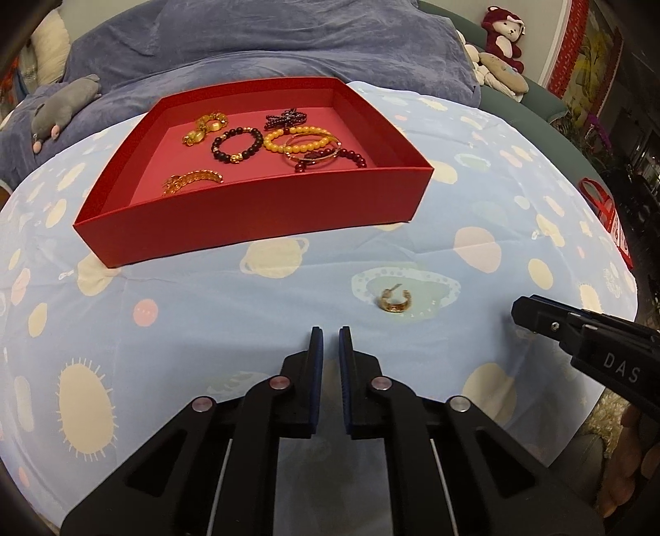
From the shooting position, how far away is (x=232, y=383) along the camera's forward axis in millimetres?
113

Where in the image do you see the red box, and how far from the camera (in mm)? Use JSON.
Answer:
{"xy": [264, 215], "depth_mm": 146}

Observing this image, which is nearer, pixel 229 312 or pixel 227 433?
pixel 227 433

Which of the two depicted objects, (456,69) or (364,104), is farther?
(456,69)

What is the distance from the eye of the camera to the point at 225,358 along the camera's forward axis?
119 mm

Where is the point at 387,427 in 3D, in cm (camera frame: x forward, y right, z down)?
(6.3, 1.7, 4.7)

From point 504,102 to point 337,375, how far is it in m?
1.480

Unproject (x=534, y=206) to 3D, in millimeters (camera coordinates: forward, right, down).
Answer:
(239, 260, -78)

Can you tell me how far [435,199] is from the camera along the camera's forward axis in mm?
210

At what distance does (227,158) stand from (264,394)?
8.37 inches

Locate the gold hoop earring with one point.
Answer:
(395, 302)

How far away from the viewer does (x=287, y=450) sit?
0.097m

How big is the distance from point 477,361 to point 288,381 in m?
0.119

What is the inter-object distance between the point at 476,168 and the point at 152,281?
35.0cm

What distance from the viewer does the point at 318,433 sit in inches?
4.08

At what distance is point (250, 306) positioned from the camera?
13.8cm

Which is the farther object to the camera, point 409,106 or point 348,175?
point 409,106

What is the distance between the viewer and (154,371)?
0.353 feet

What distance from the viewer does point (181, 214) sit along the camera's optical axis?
0.124m
